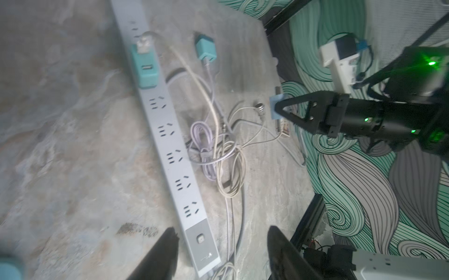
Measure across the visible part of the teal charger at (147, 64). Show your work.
True span ≈ 3.0 cm
Edges: (133, 67), (157, 63)
Apparent span = √((157 - 133)² + (67 - 63)²) = 24 px
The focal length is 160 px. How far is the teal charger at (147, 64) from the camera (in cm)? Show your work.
Distance from the camera = focal length × true span / apparent span = 160 × 3.0 / 24 = 20.0 cm
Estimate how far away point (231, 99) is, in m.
0.418
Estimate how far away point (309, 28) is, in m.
0.608
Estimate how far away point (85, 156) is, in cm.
20.8
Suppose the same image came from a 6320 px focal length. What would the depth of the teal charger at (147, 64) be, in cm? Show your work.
Distance from the camera = focal length × true span / apparent span = 6320 × 3.0 / 24 = 790.0 cm
